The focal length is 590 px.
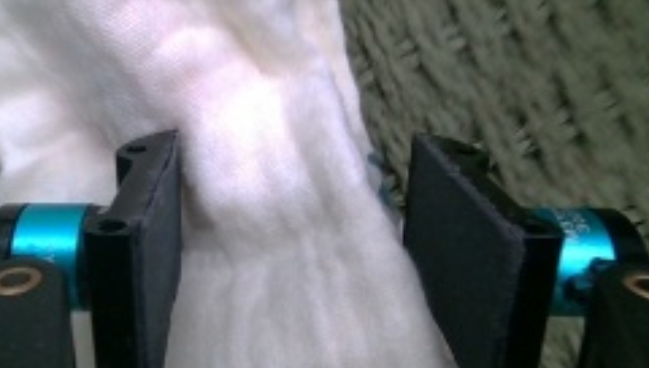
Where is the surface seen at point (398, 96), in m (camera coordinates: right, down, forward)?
(0.015, -0.019, 0.126)

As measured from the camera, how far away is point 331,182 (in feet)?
0.325

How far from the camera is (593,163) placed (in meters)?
0.133

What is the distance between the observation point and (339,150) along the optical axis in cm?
9.9

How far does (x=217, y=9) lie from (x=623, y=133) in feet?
0.296

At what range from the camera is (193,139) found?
0.315 ft

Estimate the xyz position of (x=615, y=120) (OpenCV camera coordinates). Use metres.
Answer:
(0.060, -0.014, 0.133)

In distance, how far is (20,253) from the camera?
7.2 cm

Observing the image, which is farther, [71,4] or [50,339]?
[71,4]

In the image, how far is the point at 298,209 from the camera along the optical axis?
0.099 metres

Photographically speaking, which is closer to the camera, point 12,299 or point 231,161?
point 12,299

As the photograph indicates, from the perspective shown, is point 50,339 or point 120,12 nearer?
point 50,339

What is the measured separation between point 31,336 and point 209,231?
0.043m

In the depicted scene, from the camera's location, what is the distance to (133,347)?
0.070m

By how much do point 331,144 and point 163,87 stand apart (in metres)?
0.030

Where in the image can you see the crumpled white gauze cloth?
(206,71)

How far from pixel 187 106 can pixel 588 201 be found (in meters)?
0.088

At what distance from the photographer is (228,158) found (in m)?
0.096
